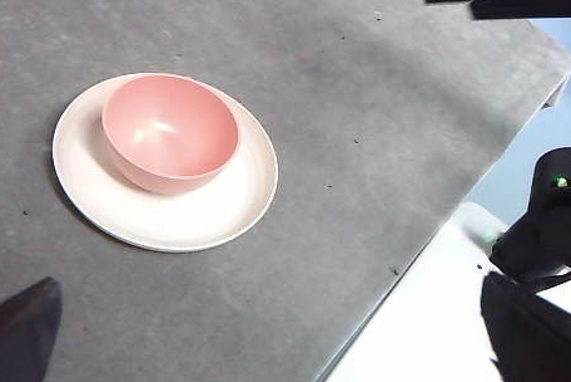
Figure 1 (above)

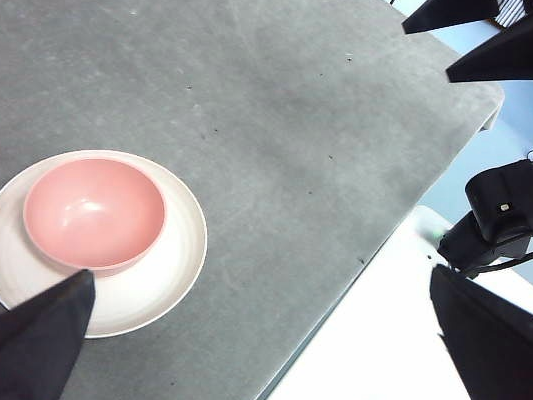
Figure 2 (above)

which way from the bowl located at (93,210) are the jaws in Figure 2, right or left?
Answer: Right
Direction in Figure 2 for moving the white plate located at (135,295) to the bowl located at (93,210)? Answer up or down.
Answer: Up
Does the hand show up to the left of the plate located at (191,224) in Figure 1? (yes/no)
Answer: No
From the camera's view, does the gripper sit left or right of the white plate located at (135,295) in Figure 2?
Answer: Right
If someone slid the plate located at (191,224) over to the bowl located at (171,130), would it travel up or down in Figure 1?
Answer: Up
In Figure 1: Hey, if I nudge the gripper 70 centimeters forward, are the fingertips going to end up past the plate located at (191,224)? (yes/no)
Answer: Yes
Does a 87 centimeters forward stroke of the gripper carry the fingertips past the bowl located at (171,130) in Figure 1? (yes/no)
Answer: Yes
